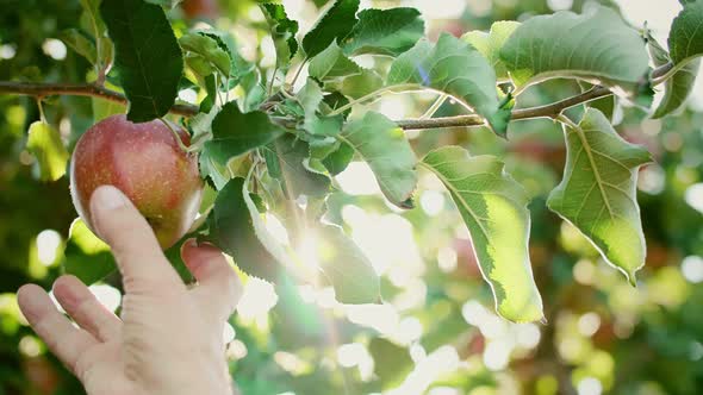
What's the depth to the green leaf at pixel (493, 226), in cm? Roughly 67 cm.
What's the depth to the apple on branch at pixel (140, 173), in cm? Roughly 67 cm.
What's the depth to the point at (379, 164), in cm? Roughly 62 cm.
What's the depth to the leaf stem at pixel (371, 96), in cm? Roughly 66 cm.
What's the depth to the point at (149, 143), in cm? Roughly 67 cm.
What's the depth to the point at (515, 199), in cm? Roughly 67 cm.
